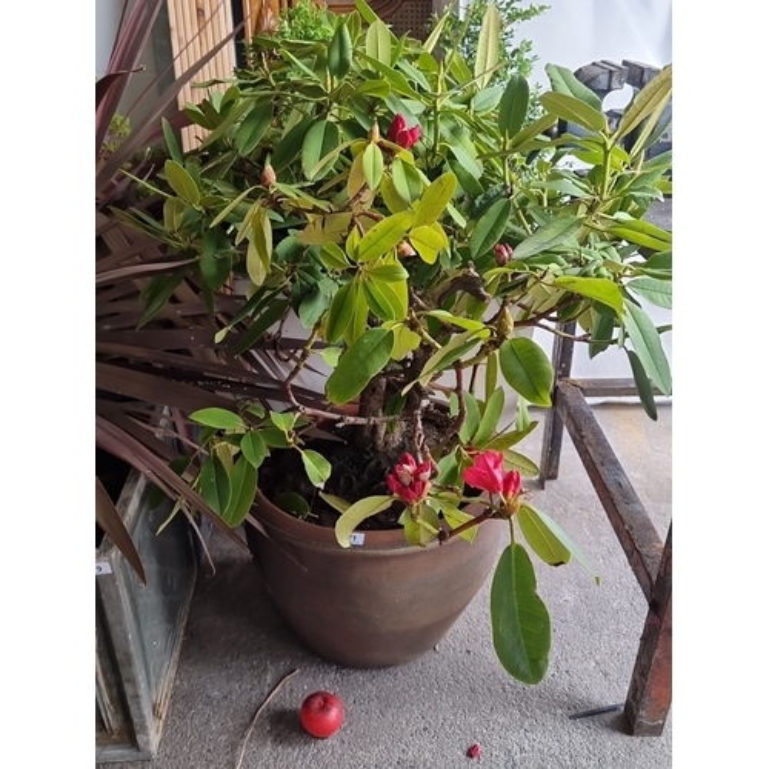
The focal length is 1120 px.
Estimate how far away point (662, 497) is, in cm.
255.3
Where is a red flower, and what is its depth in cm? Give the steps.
Position in the image: (494, 477)
Edge pixels: (474, 460), (517, 497)
Span in the image = √((517 - 474)² + (497 - 460)²) = 57 px
Physical span ≈ 6.9 cm
Distance from the camera = focal length · physical span / span in the image = 1120 · 6.9 / 57 = 135.6 cm
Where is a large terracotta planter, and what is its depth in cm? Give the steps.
Position in the image: (369, 586)
Edge pixels: (265, 577), (471, 595)
Span in the image = √((471 - 265)² + (595 - 577)²) = 207 px
Physical span ≈ 34.7 cm
Distance from the camera = focal length · physical span / span in the image = 1120 · 34.7 / 207 = 187.7 cm
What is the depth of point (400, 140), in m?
1.417
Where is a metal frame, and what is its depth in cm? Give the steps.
Position in the image: (623, 525)
Edge pixels: (565, 328), (660, 734)
Span in the image = √((660 - 565)² + (734 - 328)²) = 417 px
Physical span ≈ 72.4 cm
Distance from the camera = focal length · physical span / span in the image = 1120 · 72.4 / 417 = 194.5 cm
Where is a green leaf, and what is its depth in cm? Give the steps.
Position in the image: (519, 617)
Edge pixels: (509, 545), (528, 682)
Span in the image = √((528 - 509)² + (682 - 545)²) = 138 px
Physical span ≈ 16.8 cm
Distance from the camera = focal length · physical span / span in the image = 1120 · 16.8 / 138 = 136.3 cm
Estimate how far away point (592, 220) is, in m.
1.502
